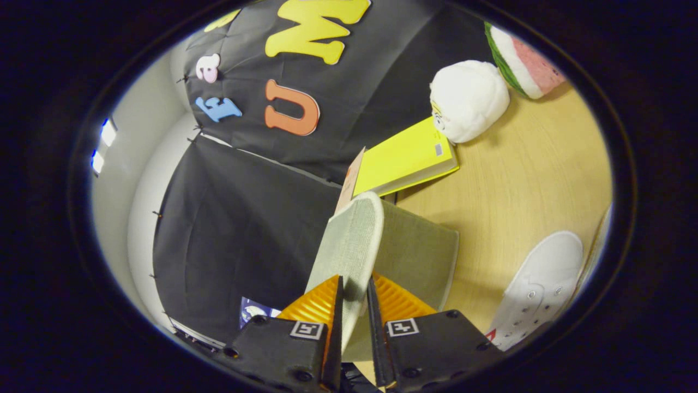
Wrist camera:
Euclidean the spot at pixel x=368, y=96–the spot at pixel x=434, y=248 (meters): 0.568
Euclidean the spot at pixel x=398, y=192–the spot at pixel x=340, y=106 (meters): 0.439
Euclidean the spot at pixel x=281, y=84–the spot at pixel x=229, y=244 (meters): 1.048
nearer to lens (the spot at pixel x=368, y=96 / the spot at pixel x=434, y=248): spot at pixel x=434, y=248
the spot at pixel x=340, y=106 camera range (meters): 0.572
